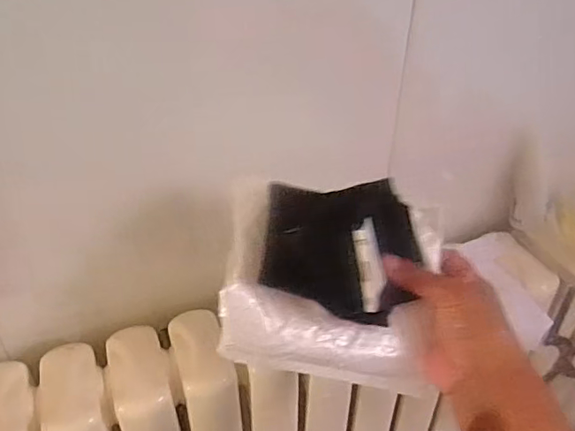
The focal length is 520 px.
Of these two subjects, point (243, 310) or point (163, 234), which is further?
point (163, 234)

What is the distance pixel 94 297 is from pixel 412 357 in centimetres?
30.5

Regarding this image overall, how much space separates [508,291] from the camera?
0.542 m

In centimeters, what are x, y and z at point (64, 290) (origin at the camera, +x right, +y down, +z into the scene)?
(-21.1, 7.1, 48.3)

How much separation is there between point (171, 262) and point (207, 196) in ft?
0.260

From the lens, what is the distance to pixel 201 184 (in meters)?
0.527

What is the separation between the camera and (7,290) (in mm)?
450

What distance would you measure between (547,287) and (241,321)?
0.369 metres

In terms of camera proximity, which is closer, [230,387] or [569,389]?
[230,387]

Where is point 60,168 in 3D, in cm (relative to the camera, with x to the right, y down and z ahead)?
(-19.9, -4.2, 44.9)

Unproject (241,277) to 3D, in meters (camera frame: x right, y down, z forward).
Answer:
(-0.031, 0.041, 0.346)

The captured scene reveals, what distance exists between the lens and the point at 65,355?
18.25 inches

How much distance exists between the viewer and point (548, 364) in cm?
64.7

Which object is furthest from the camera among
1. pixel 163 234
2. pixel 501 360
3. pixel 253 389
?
pixel 163 234

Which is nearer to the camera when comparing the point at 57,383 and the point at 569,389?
the point at 57,383

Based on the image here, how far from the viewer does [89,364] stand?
1.510ft

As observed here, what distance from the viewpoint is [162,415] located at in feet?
1.469

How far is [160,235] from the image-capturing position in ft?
1.735

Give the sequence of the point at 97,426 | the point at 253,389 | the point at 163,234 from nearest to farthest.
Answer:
the point at 97,426
the point at 253,389
the point at 163,234

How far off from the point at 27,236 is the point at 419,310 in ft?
1.093

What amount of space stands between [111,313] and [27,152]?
18.0 centimetres

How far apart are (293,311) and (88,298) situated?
0.243 meters

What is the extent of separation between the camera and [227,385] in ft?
1.505
